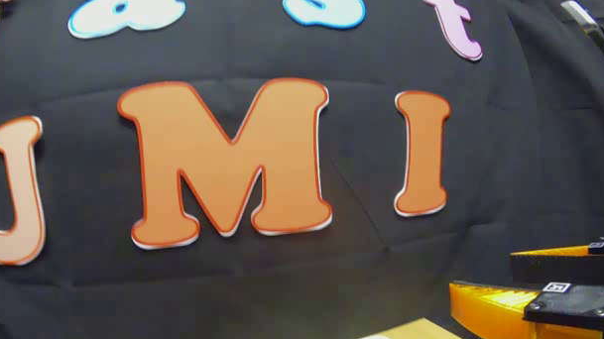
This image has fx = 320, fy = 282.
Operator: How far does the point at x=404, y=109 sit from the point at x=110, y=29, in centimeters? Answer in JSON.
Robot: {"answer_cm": 63.4}
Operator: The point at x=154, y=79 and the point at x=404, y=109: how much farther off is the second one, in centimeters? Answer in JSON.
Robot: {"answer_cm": 16.3}
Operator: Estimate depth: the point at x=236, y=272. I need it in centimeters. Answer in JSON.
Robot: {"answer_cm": 56.0}
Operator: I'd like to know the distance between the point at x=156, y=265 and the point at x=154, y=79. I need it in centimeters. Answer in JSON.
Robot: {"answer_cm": 38.9}
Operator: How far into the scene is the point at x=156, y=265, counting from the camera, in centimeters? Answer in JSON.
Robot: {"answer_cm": 50.5}
